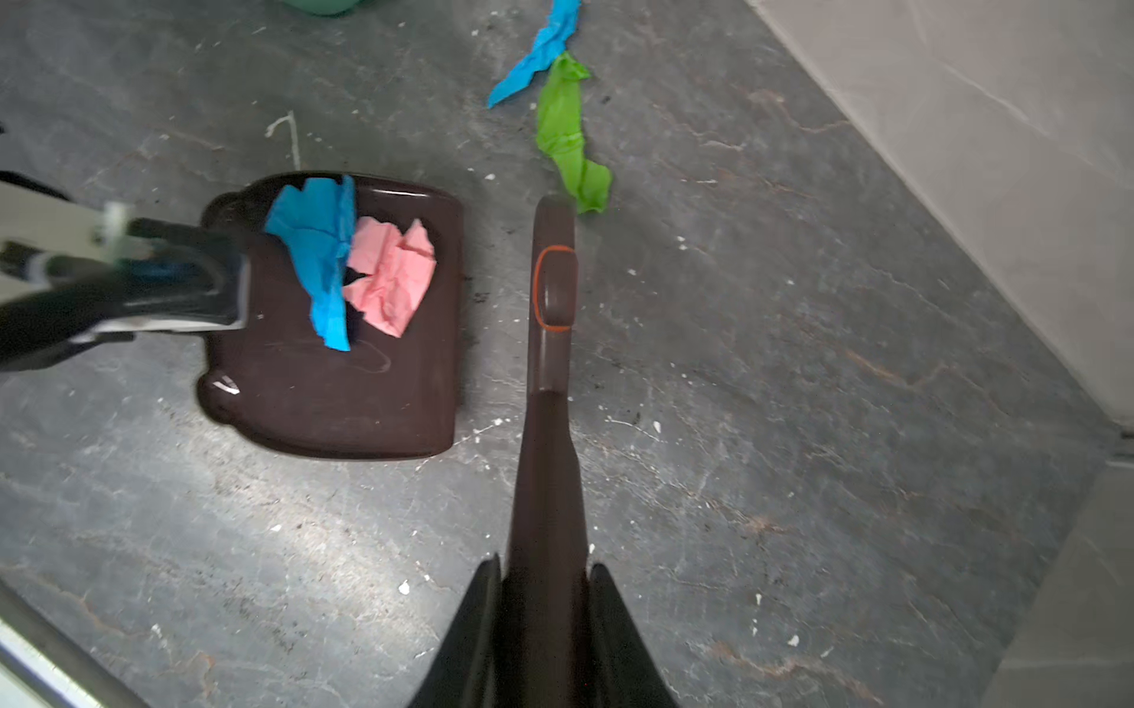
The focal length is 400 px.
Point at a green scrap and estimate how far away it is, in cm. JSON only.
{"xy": [588, 178], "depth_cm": 31.9}
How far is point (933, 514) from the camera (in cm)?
36.5
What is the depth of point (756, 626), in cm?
33.0
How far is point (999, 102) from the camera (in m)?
0.325
